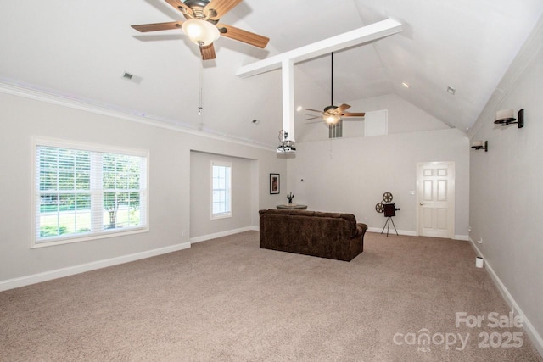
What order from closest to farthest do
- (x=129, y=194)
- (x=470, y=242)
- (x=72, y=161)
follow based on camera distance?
(x=72, y=161) < (x=129, y=194) < (x=470, y=242)

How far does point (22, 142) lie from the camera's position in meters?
3.59

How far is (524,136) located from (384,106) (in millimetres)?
5596

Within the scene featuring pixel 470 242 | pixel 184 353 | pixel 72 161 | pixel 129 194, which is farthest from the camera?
pixel 470 242

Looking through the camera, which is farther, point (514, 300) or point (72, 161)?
point (72, 161)

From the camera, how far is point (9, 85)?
11.4ft

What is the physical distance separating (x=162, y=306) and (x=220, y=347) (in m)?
1.11

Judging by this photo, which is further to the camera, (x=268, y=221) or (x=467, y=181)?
(x=467, y=181)

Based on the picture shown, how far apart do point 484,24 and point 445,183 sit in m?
5.45

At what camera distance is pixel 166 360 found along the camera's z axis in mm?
2062

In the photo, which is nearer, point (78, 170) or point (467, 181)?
point (78, 170)

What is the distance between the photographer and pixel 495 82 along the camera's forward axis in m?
3.24

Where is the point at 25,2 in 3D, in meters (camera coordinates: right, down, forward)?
(-2.67, -1.95, 2.85)

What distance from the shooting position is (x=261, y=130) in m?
7.64

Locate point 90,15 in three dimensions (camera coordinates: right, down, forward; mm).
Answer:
(-2225, -2032, 3221)

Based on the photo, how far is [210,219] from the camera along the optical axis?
6910mm

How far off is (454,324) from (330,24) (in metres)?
4.67

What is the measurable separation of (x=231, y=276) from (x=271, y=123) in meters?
4.80

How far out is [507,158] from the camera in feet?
10.2

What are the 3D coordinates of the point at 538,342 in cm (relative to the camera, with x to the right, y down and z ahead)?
(222, 135, 218)

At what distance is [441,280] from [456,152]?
4.34 meters

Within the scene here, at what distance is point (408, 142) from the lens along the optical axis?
24.2 feet

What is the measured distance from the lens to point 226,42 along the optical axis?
4.59 m
